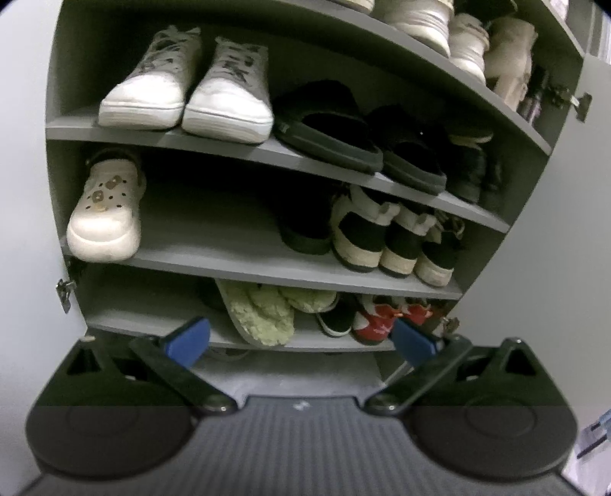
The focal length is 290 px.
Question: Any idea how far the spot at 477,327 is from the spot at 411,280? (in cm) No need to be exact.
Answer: Around 18 cm

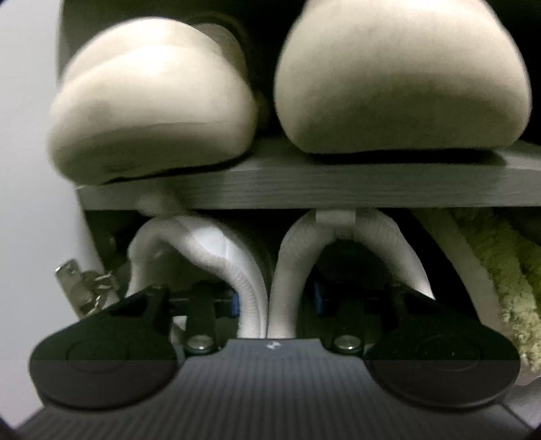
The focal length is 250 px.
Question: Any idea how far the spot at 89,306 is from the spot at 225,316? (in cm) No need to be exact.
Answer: Around 11 cm

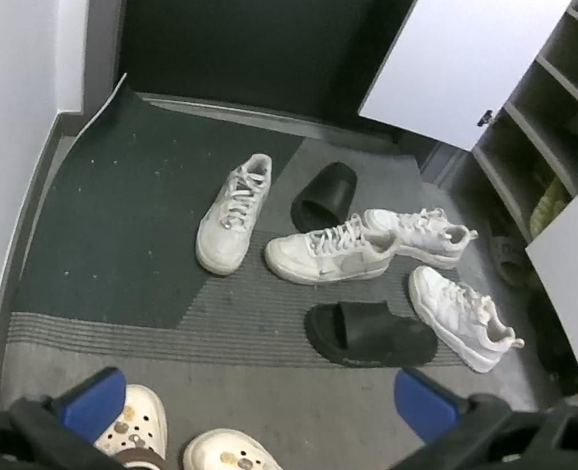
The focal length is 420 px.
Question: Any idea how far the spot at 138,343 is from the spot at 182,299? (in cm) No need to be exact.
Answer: Around 12 cm

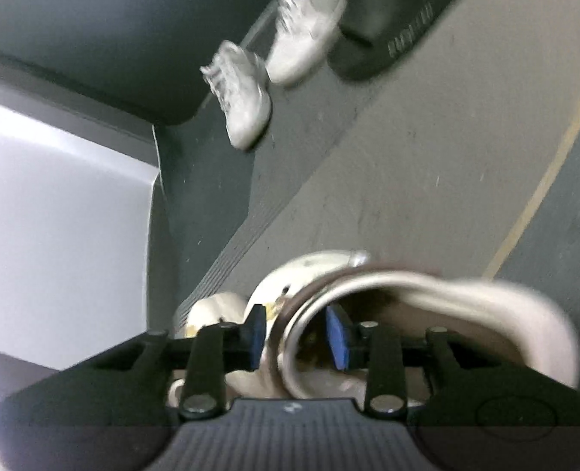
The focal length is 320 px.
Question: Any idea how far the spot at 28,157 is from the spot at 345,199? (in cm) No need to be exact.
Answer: Around 85 cm

